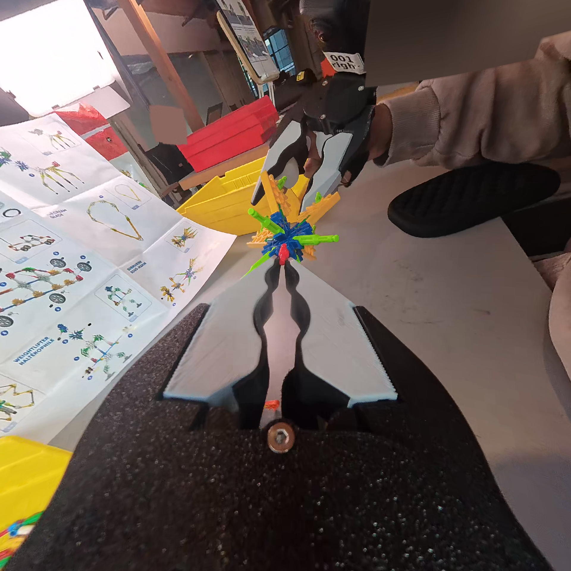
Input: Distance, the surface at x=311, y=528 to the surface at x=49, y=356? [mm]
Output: approx 461 millimetres
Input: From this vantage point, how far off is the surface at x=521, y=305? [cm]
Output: That's 21 centimetres.
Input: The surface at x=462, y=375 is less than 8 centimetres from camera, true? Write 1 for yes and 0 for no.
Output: 0
